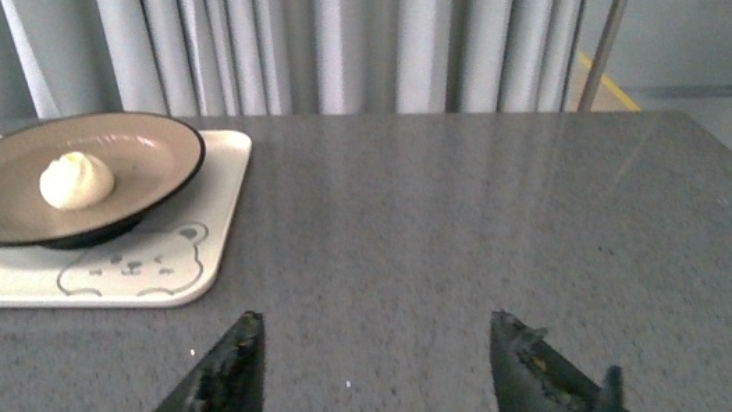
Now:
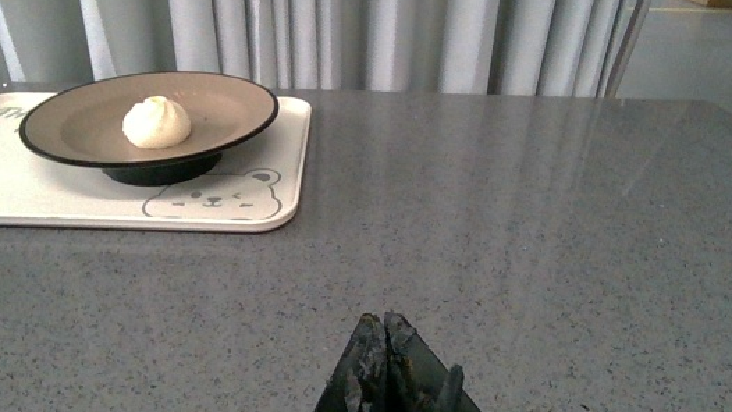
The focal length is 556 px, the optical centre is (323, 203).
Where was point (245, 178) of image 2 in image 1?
[171, 236]
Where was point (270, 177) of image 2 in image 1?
[197, 233]
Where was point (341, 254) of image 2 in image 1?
hidden
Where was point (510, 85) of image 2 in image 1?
[468, 100]
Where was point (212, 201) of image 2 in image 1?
[131, 267]
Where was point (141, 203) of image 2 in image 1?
[56, 274]
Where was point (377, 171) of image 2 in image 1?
[312, 219]
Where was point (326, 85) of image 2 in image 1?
[275, 110]
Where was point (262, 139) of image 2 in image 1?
[197, 183]
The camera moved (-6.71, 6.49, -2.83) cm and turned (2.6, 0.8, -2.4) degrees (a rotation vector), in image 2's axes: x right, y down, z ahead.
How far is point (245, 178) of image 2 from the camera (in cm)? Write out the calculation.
Same point in image 1: (171, 236)
Lens distortion: small
Without the rotation = (171, 236) rotated by (-2.6, -0.8, 2.4) degrees = (160, 255)
Shift in x = 160 - 245 = -85 px
Pixels from centre = 160 - 323 = -163 px
Depth = (focal length * move right - pixels from centre * move ahead) / shift = (556 * (-6.71) - (-163) * (-2.83)) / (-85) = (-3730.76 - 461.29) / (-85) = -4192.05 / (-85) = 49.3 cm
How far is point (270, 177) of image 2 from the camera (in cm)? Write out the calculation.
Same point in image 1: (197, 233)
Lens distortion: small
Without the rotation = (197, 233) rotated by (-2.6, -0.8, 2.4) degrees = (187, 253)
Shift in x = 187 - 270 = -83 px
Pixels from centre = 187 - 323 = -136 px
Depth = (focal length * move right - pixels from centre * move ahead) / shift = (556 * (-6.71) - (-136) * (-2.83)) / (-83) = (-3730.76 - 384.88) / (-83) = -4115.64 / (-83) = 49.6 cm
